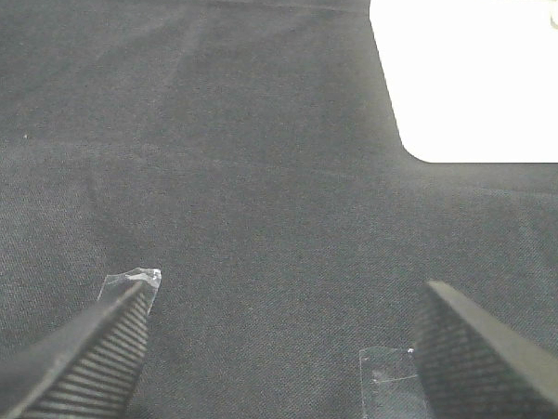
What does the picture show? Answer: A dark cloth-covered surface with a white, round-cornered object at the top right, two pieces of clear plastic or tape near the bottom, and two ridged gripper fingers at the lower edges.
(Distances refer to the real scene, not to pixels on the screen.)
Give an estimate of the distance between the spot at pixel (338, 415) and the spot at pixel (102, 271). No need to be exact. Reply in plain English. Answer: It's about 218 mm.
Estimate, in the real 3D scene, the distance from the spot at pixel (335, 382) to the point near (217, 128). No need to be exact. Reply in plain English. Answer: It's about 288 mm.
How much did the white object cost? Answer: The photo can't show what it cost, so I can't tell.
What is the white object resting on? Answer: It is on the dark cloth.
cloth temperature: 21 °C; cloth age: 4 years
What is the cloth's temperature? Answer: 21 °C
